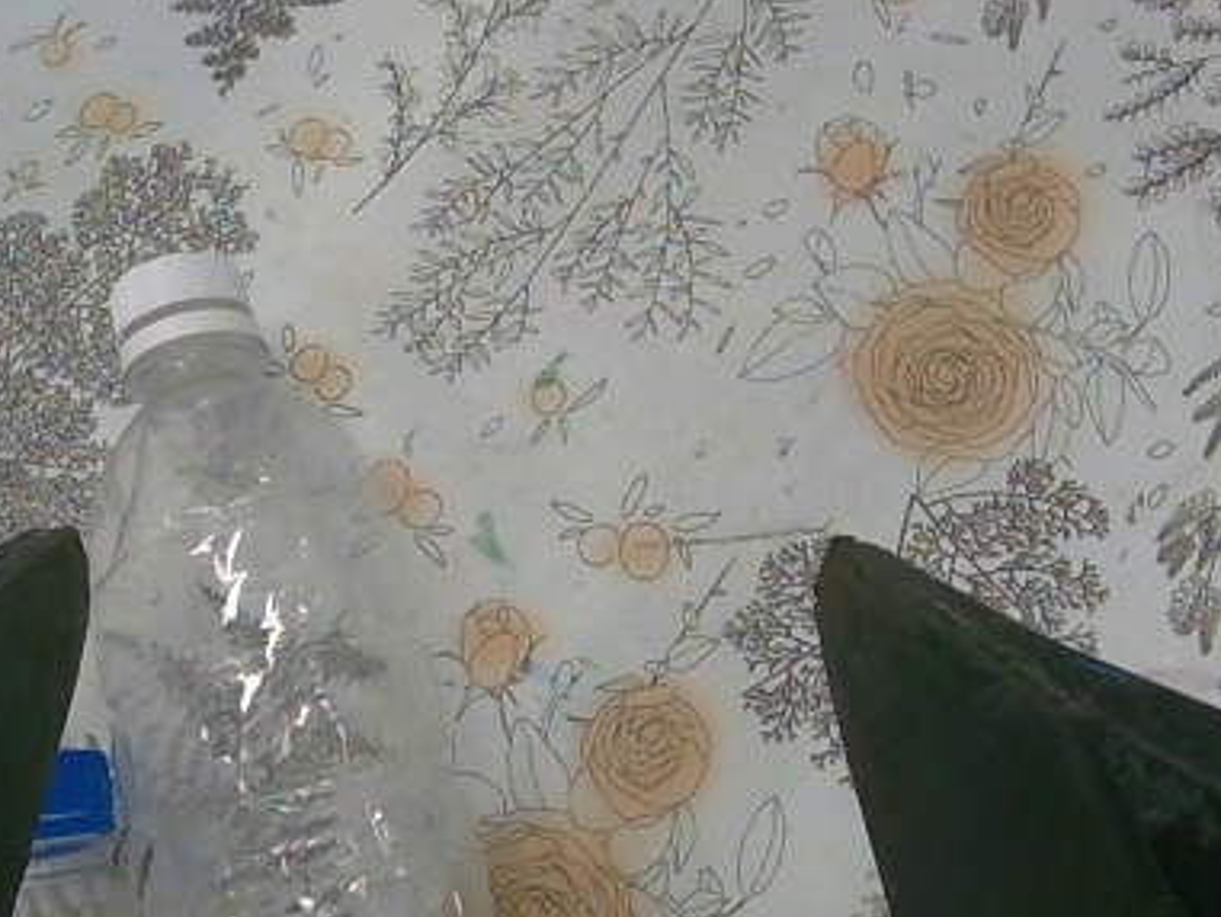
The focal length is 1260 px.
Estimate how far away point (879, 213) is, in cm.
28.9
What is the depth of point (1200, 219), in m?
0.28
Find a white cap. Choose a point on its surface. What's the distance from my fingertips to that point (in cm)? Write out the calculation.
Where the fingertips would meet: at (453, 568), depth ~ 14.9 cm
White cap: at (181, 293), depth ~ 26.4 cm
Ahead = object depth - fingertip depth = 26.4 - 14.9 = 11.5 cm
Right of the fingertips ~ -5.8 cm
Down from the fingertips ~ -4.4 cm
Total distance = sqrt(ahead**2 + right**2 + down**2) = sqrt(11.5**2 + (-5.8)**2 + (-4.4)**2) = 13.6 cm
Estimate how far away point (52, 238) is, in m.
0.33
